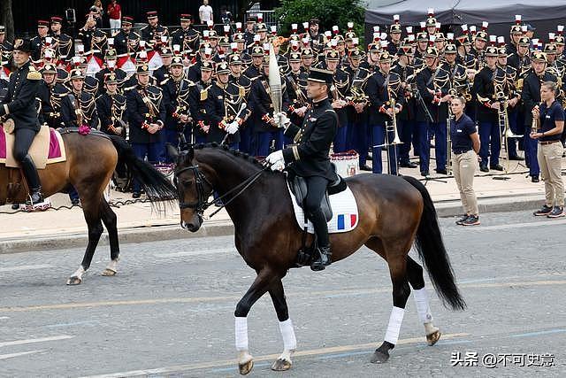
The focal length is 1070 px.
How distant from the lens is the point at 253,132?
20.6 meters

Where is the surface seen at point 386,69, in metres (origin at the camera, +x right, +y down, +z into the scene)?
(2.05, -2.36, 21.14)

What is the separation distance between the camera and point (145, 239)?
52.5 feet

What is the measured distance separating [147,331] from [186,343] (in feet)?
2.20

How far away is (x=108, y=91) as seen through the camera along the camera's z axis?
63.4 feet

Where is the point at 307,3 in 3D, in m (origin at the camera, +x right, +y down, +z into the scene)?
(0.75, -5.68, 32.91)

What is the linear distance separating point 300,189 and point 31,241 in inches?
279

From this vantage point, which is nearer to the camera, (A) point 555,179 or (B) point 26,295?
(B) point 26,295

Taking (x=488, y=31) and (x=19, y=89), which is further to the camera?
(x=488, y=31)

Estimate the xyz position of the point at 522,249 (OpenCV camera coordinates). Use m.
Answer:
(3.27, 0.82, 14.62)

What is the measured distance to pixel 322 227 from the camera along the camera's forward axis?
926 centimetres

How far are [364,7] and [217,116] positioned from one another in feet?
52.2

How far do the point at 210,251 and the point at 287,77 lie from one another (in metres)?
6.81

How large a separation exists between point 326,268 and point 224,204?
14.7 feet

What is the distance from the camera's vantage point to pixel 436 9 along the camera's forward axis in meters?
29.0

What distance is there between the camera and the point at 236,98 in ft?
64.7

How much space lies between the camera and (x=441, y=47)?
23266mm

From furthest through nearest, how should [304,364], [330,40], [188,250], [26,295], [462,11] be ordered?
[462,11] > [330,40] > [188,250] > [26,295] > [304,364]

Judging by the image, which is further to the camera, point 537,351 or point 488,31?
point 488,31

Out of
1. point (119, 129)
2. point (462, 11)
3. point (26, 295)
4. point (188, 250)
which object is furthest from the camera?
point (462, 11)

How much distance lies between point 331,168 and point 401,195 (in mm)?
705

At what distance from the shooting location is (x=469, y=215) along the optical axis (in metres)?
16.8

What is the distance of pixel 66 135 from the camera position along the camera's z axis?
14.0 metres
